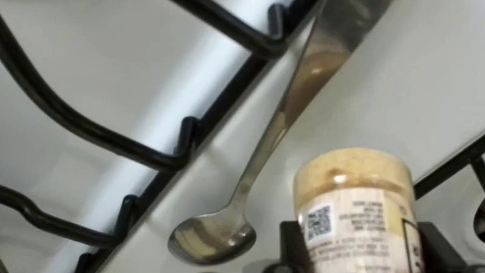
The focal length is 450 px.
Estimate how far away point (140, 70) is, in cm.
17.6
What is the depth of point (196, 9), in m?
0.12
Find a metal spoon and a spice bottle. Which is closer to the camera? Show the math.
Metal spoon: at (212, 237), depth ≈ 22.6 cm
Spice bottle: at (351, 185), depth ≈ 15.2 cm
Depths: 15.2 < 22.6
Closer to the camera: spice bottle
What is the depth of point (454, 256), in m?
0.14
